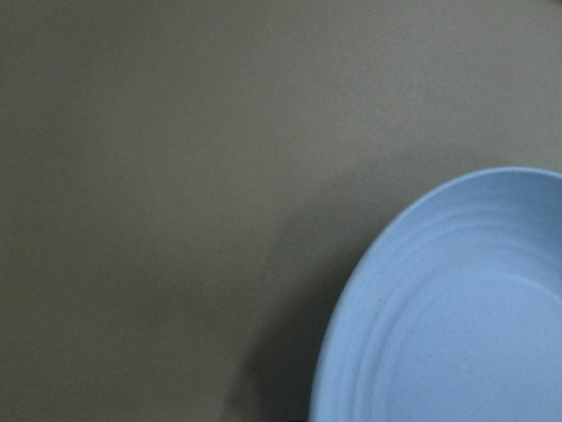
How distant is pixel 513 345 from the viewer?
20.9 cm

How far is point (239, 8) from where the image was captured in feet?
0.72

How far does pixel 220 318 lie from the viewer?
0.611 ft

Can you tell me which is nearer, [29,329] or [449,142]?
[29,329]

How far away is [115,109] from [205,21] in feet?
0.21

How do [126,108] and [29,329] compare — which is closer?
[29,329]

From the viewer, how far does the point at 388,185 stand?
8.65 inches

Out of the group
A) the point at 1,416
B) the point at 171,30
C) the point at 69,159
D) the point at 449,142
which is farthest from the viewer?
the point at 449,142

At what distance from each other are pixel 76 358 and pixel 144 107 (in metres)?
0.11

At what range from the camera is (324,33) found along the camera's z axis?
0.752 feet

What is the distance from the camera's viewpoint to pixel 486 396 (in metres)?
0.20

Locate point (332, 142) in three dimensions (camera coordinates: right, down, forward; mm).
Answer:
(25, -34, 217)

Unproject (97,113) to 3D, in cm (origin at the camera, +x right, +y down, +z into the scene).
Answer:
(-8.0, -4.2, 19.2)

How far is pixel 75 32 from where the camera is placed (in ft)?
0.65

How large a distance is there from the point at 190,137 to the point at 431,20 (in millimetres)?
154

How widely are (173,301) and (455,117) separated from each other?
17.4cm

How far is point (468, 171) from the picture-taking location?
0.23m

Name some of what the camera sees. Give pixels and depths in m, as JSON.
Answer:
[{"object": "plate", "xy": [468, 315], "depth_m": 0.205}]
